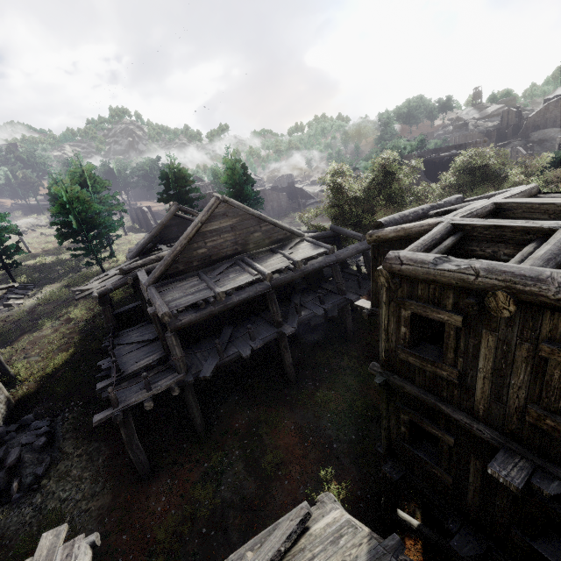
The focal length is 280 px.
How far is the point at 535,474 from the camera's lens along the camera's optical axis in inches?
169

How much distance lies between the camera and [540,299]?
377 centimetres

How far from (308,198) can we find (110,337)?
5771cm

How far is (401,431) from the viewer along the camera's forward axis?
6941 millimetres

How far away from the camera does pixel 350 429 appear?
11.6 metres

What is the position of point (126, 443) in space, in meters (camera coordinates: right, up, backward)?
(-5.63, -5.95, -10.26)

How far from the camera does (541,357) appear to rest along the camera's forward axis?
403 centimetres

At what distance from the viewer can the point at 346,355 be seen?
14.9m

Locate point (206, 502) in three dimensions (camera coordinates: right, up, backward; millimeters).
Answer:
(-2630, -7891, -9961)

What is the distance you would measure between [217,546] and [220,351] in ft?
20.3

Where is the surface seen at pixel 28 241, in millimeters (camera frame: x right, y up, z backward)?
(-42227, 6536, -47000)

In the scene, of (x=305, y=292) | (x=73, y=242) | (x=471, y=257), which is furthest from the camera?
(x=73, y=242)

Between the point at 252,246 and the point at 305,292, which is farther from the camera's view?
the point at 305,292

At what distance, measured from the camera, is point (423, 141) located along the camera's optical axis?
3538cm

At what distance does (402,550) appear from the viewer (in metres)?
4.21

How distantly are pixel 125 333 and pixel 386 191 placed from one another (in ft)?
58.2

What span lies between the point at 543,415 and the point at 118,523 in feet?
41.2

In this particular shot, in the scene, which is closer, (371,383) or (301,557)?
(301,557)

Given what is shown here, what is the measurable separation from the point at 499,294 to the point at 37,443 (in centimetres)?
1728

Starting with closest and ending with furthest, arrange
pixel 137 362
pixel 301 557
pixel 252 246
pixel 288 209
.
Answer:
pixel 301 557
pixel 137 362
pixel 252 246
pixel 288 209

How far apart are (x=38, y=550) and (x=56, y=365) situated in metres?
13.5

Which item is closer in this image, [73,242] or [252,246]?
[252,246]

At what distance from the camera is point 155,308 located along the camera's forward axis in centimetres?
1089
